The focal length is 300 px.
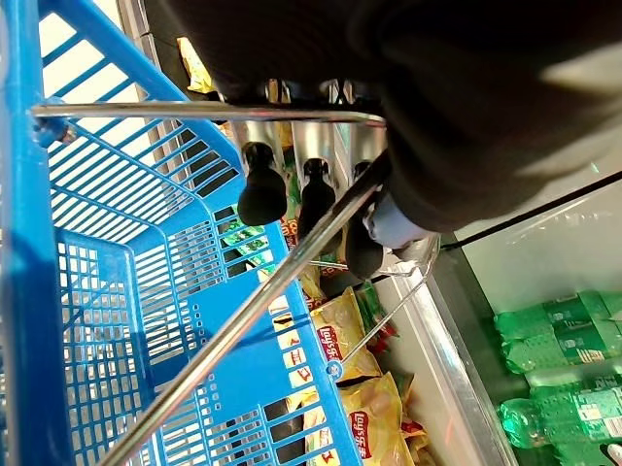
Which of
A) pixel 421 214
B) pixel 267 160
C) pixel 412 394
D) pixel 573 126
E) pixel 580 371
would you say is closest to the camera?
pixel 573 126

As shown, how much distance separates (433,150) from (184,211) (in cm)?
33.2

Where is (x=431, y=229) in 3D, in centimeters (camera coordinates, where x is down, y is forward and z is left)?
(-0.6, 8.2, -3.0)

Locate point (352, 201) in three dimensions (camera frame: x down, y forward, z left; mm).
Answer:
(-14, 85, -10)

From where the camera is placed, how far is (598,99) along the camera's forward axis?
4.6 centimetres

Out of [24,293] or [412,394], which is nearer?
[24,293]

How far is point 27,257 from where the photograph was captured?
0.286ft

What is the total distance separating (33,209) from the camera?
3.60 inches

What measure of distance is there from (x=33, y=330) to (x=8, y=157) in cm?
5.2

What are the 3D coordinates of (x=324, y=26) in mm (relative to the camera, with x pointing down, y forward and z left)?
(-43, 59, -1)

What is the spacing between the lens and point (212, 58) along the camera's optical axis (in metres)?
0.072

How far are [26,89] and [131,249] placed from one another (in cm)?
28.5

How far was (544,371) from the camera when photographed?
515 mm

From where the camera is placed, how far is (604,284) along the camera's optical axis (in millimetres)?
521

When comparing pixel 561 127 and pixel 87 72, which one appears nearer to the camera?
pixel 561 127

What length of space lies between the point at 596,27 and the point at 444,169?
2.8cm

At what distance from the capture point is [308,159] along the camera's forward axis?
5.30 inches

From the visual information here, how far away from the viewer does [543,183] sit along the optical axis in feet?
0.205

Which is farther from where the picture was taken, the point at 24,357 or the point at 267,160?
the point at 267,160

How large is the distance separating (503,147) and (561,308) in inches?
24.66

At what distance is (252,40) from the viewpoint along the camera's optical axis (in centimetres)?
6.5

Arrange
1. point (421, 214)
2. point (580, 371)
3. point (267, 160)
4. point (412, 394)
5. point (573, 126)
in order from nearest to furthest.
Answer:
point (573, 126) → point (421, 214) → point (267, 160) → point (580, 371) → point (412, 394)

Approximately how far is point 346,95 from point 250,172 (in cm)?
4.6
